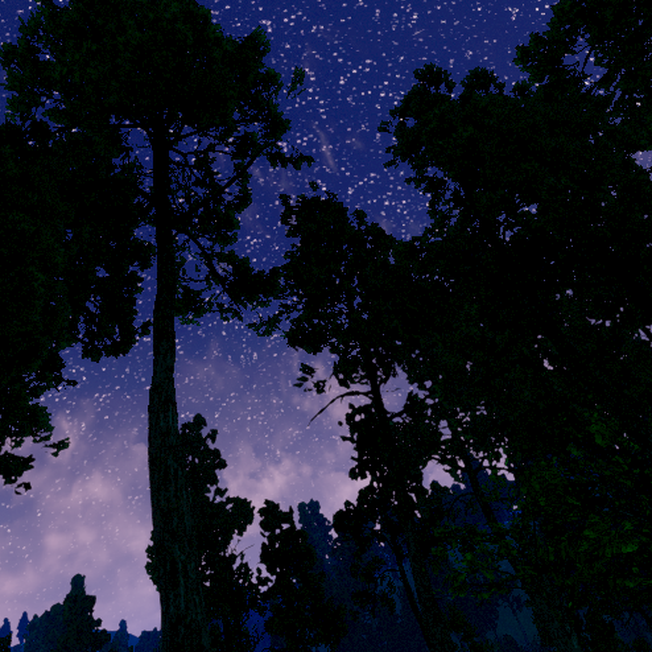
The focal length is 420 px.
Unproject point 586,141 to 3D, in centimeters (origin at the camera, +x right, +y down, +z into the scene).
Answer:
(1388, -990, 2337)

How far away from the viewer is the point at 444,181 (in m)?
28.3

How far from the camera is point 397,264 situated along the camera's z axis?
24.5m

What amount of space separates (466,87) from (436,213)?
895cm

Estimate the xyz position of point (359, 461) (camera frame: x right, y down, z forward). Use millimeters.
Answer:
(2798, 11805, 37801)

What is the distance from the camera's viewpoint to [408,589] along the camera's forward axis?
104ft

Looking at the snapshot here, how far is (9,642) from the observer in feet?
200

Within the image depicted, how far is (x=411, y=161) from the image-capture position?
104ft

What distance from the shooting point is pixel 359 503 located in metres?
36.9

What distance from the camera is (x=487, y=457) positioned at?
201ft

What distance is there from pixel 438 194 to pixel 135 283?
68.6 feet

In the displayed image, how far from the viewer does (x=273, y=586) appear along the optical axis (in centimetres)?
3966

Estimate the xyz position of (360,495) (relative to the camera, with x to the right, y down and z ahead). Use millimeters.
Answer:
(2788, 14193, 36362)

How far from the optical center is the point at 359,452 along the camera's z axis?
124 ft

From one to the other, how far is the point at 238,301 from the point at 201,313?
117 inches
